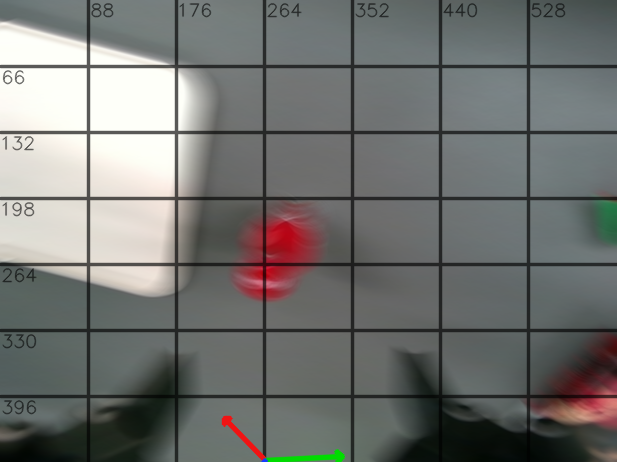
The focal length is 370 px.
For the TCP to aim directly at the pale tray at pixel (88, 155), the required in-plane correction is 247mm to the left and 105mm up.
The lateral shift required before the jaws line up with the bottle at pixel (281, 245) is 15mm to the left.
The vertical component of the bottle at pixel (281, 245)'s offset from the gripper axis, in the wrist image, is 25mm up.
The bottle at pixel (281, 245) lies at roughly 286mm from the camera.
